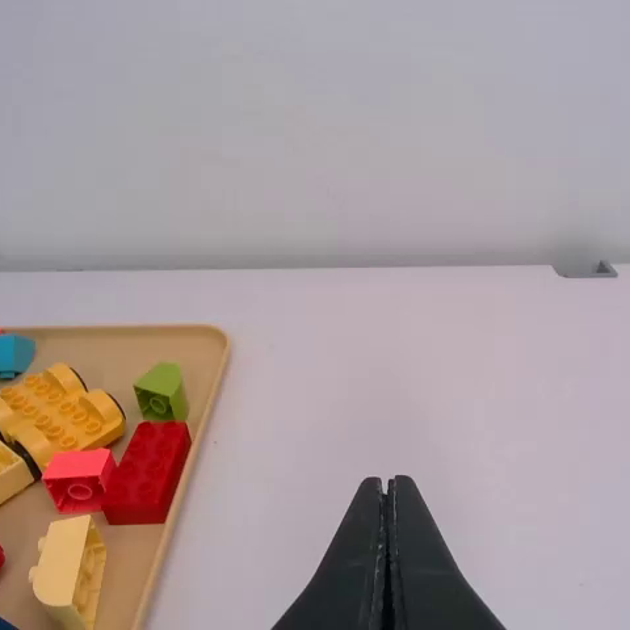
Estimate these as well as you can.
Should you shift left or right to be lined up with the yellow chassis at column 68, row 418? Relative to the gripper, the yellow chassis at column 68, row 418 is on the left.
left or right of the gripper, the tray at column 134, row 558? The lateral correction needed for the tray at column 134, row 558 is to the left.
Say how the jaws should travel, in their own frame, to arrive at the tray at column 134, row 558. The TCP reaches the tray at column 134, row 558 after a tool-frame translation of 0.134 metres left, 0.165 metres down and 0.120 metres forward.
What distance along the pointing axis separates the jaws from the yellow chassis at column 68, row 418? The forward distance from the fingertips along the gripper's axis to the yellow chassis at column 68, row 418 is 0.206 metres.
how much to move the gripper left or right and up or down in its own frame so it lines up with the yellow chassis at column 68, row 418 In the gripper frame, pointing the fingers straight at the yellow chassis at column 68, row 418 calls for a shift of 0.209 metres left and 0.136 metres down.
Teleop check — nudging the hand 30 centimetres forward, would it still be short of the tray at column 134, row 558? No.
